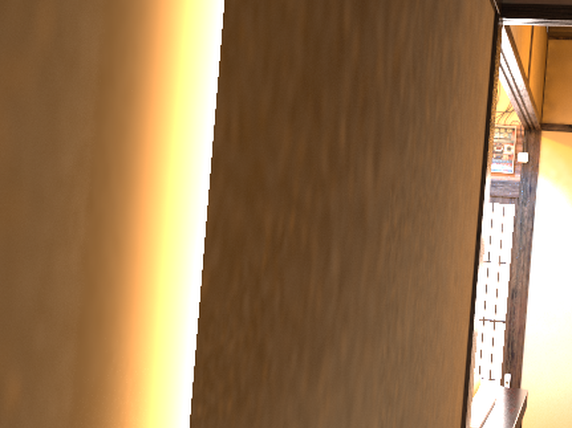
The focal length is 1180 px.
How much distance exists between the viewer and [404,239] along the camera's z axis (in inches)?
88.4

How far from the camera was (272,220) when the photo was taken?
1.28m

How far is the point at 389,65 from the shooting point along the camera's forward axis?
6.34 ft

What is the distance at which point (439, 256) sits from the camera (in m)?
2.84

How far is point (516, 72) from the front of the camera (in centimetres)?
505

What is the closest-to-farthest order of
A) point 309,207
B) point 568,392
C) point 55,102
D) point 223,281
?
point 55,102, point 223,281, point 309,207, point 568,392

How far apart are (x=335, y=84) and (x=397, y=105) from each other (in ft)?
1.72

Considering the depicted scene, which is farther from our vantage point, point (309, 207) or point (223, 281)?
point (309, 207)

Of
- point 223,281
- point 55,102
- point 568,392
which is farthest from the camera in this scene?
point 568,392

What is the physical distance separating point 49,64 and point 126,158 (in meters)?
0.18

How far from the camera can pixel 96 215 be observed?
3.16ft

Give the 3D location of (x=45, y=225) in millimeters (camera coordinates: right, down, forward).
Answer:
(-178, 9, 866)

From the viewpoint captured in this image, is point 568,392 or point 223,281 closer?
point 223,281

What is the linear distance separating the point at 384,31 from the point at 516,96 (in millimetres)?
4288

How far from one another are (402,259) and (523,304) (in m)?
5.55

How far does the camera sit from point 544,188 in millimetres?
7609

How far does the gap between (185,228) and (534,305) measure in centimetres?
665

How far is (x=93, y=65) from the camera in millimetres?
931

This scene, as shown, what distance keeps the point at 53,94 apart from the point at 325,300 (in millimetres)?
786

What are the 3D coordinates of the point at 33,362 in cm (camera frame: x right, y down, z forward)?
(-19, 11, 87)

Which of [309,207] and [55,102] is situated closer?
[55,102]

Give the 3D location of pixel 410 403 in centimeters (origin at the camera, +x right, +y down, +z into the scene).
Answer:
(27, 41, 253)

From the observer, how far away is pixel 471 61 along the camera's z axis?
320cm
